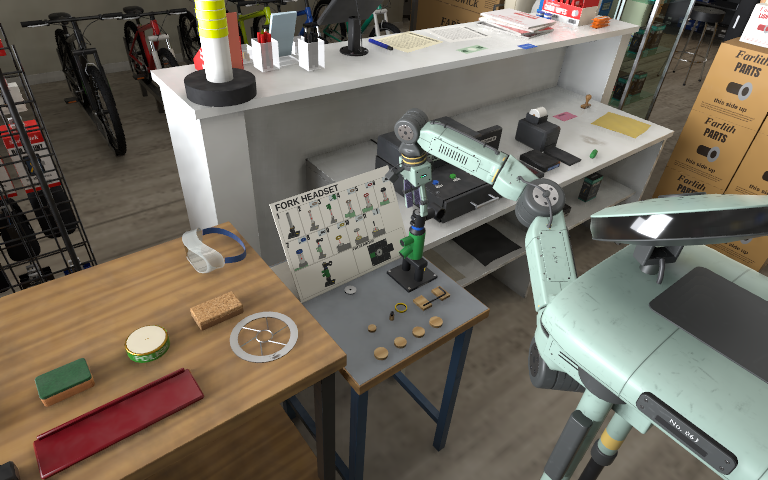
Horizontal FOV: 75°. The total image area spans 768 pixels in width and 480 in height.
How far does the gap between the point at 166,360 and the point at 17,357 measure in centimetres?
32.4

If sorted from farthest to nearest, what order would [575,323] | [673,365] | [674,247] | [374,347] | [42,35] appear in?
1. [42,35]
2. [374,347]
3. [674,247]
4. [575,323]
5. [673,365]

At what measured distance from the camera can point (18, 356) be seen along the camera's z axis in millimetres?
1111

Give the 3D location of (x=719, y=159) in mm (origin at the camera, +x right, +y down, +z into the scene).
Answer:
(1964, -471, 2924)

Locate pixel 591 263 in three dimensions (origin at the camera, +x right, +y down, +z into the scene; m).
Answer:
(1.226, 0.139, 2.950)

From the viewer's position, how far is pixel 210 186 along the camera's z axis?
5.593 feet

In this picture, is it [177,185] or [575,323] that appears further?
[177,185]

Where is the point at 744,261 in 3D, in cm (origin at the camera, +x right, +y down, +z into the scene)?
(216.7, 12.9, 300.2)

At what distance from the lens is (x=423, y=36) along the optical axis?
229.3 centimetres

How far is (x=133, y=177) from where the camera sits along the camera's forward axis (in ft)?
11.235

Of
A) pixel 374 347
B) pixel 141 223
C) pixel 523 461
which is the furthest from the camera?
pixel 141 223

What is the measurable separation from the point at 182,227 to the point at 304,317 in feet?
6.699

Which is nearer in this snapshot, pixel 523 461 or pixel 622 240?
pixel 622 240

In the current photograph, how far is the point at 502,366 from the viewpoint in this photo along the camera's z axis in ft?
7.552

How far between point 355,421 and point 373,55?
4.627 ft

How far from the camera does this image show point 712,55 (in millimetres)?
6676

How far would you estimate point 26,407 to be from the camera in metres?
1.013

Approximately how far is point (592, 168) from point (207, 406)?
1910 millimetres

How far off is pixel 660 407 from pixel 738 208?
0.853 ft

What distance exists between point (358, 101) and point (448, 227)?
0.764 meters

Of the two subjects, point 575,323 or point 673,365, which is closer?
point 673,365

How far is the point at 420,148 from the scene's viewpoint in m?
1.247

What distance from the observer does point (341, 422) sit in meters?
2.027
